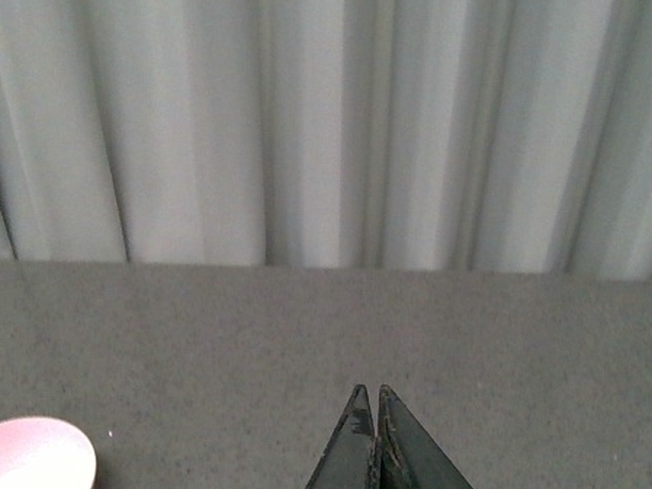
camera-to-point at column 523, row 343 distance (cm): 58.9
the point at column 201, row 412 range from camera (cm): 49.2
the point at column 482, row 25 rearward offset from the point at column 50, row 444 (cm): 18.8
the point at column 437, row 54 depth estimate (cm): 61.6
